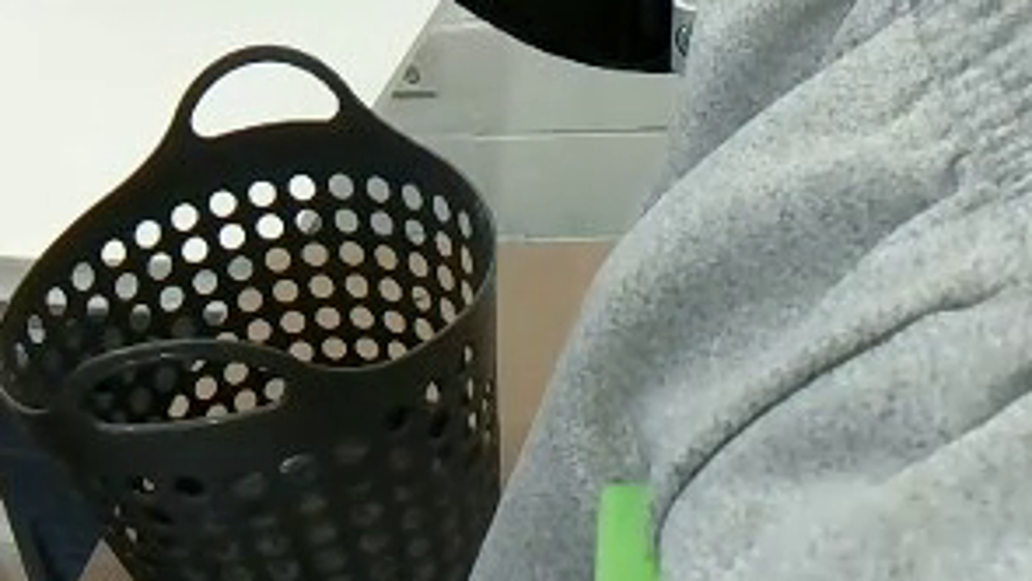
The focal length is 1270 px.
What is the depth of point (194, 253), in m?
0.669
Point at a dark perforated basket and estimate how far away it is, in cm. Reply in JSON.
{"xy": [309, 505], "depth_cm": 50.2}
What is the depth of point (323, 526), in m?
0.514
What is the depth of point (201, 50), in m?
1.282
